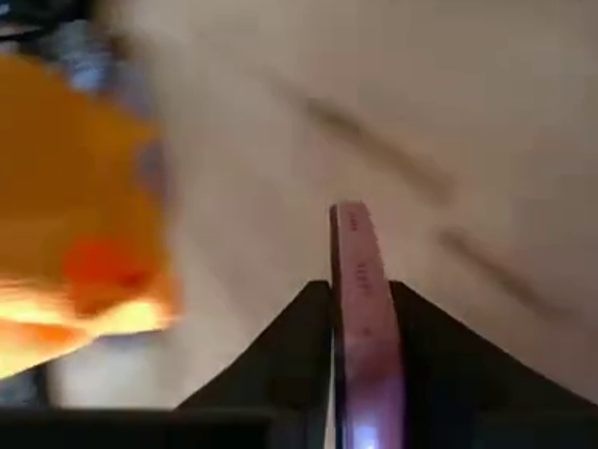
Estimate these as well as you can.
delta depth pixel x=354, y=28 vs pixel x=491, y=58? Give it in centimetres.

By about 4.5cm.

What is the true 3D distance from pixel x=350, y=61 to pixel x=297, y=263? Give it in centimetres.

I'd say 8.6cm.

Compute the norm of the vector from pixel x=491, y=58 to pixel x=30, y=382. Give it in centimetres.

Estimated: 74.4cm.

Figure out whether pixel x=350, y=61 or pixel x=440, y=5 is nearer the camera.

Pixel x=440, y=5, I think.

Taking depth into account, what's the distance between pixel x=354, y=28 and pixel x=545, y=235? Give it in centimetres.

Estimated: 10.6cm.

